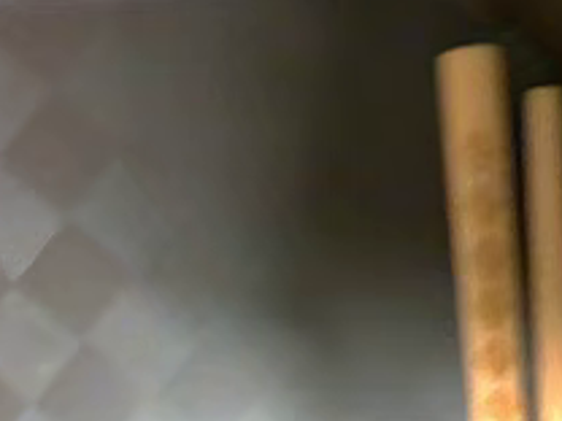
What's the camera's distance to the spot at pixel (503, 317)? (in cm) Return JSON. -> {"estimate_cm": 11.4}
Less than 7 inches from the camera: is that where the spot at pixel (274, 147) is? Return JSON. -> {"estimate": true}
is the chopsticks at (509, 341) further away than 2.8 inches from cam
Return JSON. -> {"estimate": true}
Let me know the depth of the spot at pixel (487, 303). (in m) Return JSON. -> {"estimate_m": 0.114}
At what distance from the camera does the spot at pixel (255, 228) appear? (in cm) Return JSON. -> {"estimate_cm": 12.9}
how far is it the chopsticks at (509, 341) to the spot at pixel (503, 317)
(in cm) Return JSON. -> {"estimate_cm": 0.3}
